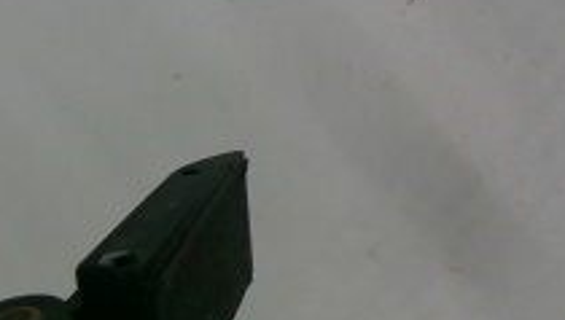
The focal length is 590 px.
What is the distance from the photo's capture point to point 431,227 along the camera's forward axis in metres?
0.18

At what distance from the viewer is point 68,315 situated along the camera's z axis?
73mm

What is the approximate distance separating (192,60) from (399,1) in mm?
69

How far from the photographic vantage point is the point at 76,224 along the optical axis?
0.21 metres

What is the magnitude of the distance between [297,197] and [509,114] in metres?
0.07

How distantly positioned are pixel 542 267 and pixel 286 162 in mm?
90

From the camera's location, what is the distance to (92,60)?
20.3 centimetres

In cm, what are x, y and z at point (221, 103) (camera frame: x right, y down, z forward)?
(-1.8, -1.8, 19.6)

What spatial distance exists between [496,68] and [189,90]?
99 mm

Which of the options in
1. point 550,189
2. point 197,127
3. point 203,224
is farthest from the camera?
point 197,127

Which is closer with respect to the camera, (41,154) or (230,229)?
(230,229)

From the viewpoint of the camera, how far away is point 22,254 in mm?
213

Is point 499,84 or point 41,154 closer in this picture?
point 499,84

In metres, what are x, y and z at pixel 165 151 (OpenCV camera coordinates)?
(-0.037, -0.003, 0.201)

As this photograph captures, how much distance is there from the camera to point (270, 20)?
0.625 ft

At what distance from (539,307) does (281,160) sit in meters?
0.10

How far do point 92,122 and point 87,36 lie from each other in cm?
2.8

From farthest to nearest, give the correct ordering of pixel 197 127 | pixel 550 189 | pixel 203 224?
1. pixel 197 127
2. pixel 550 189
3. pixel 203 224

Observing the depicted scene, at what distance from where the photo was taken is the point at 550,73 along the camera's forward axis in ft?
0.57

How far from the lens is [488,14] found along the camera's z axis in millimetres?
176

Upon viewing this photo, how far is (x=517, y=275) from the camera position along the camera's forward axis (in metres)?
0.18

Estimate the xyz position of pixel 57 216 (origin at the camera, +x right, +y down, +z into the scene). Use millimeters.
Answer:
(-72, 19, 209)

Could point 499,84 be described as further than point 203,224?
Yes
